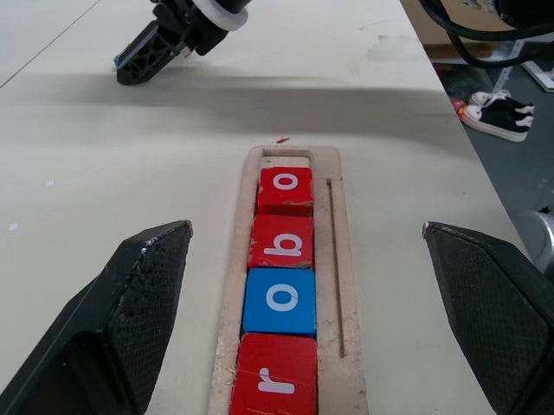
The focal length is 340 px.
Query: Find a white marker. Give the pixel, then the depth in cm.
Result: I can't spot any white marker.
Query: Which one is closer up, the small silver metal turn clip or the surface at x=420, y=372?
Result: I can't tell, because I don't see any small silver metal turn clip.
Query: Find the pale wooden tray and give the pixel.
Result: x=332, y=259
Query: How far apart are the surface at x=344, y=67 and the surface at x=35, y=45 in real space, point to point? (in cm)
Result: That's roughly 31.8 cm.
